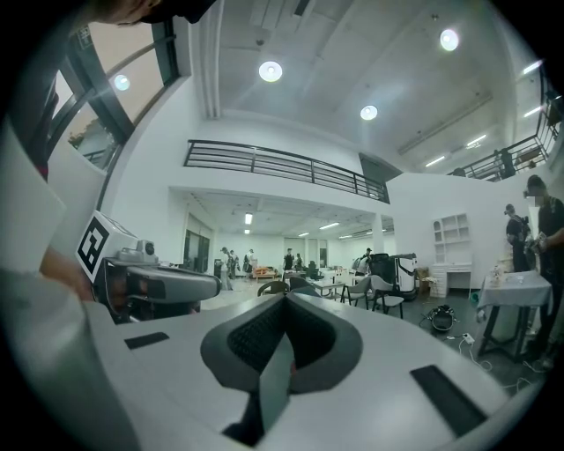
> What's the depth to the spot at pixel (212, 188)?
About 2.90 m
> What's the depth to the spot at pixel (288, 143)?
About 4.21 m
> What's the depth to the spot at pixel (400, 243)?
About 4.18 m
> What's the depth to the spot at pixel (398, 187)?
About 4.41 m
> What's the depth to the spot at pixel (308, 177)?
About 3.97 m
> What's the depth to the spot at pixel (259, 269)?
About 7.06 m
